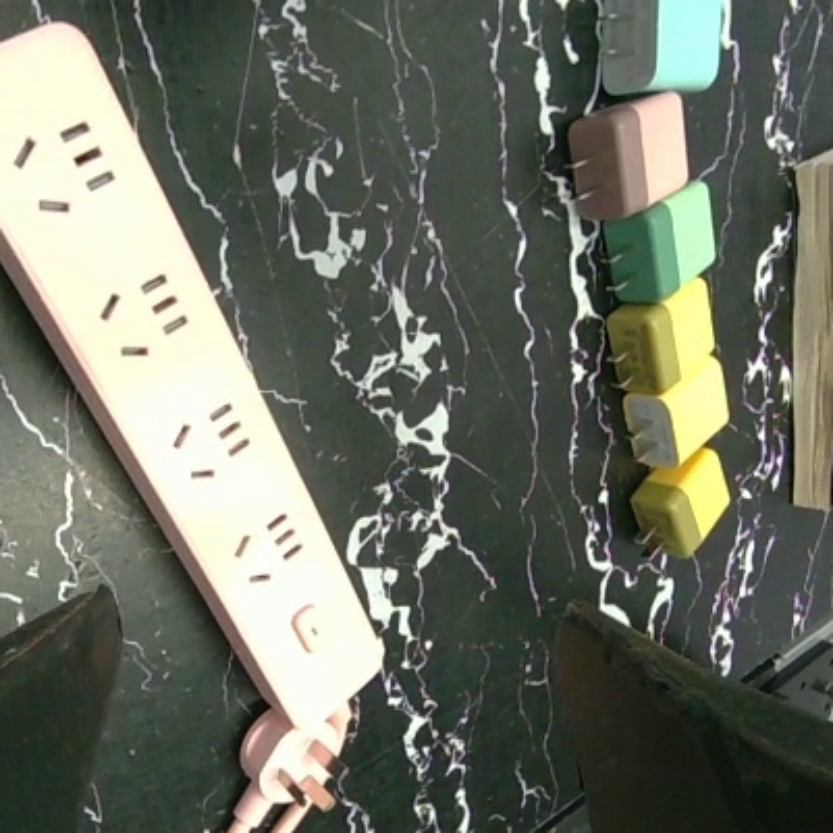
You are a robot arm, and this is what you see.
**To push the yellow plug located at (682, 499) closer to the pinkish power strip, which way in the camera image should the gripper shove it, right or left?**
left

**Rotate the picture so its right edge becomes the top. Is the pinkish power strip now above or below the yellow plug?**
below

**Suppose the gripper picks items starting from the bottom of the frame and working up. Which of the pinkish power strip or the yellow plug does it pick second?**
the pinkish power strip

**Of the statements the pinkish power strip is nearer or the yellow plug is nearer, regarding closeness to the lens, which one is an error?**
the yellow plug is nearer

